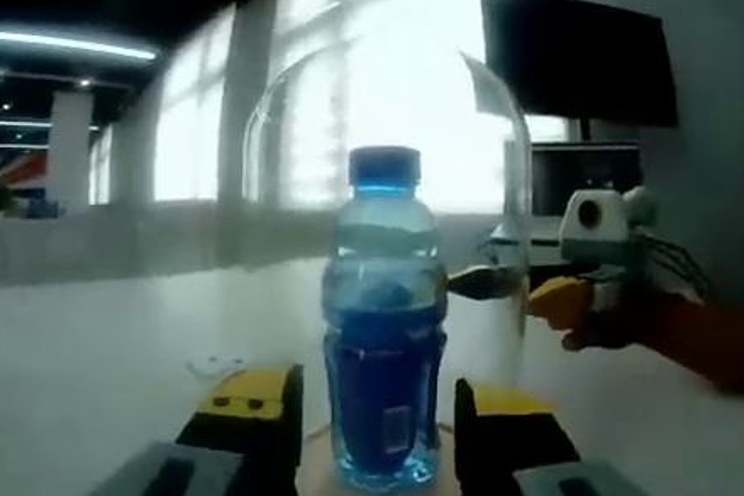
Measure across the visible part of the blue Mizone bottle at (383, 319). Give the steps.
Physical span ≈ 5.9 cm
Opposite edges: (327, 319), (441, 319)
Apparent span = 441 - 327 = 114 px
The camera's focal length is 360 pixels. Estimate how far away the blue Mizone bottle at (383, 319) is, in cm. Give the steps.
Depth = focal length × physical span / apparent span = 360 × 5.9 / 114 = 18.6 cm
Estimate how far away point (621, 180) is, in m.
0.900
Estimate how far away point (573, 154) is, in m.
0.969
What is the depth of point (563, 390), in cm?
33.6
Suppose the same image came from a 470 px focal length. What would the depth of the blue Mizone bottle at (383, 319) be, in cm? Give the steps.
Depth = focal length × physical span / apparent span = 470 × 5.9 / 114 = 24.3 cm
